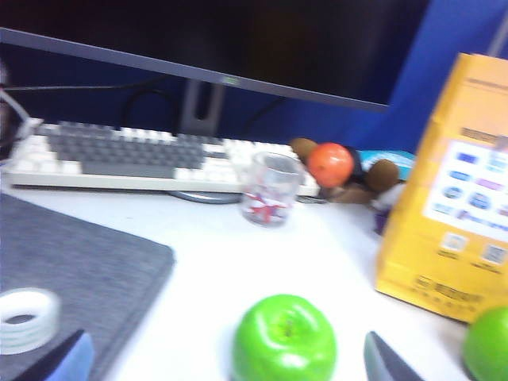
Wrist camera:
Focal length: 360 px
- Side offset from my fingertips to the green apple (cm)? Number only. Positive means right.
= +2.5
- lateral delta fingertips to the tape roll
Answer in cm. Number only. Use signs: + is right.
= -15.5
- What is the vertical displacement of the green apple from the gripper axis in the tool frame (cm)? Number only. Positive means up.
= -12.9
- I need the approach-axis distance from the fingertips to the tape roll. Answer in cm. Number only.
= 11.2
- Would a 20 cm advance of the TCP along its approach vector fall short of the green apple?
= no
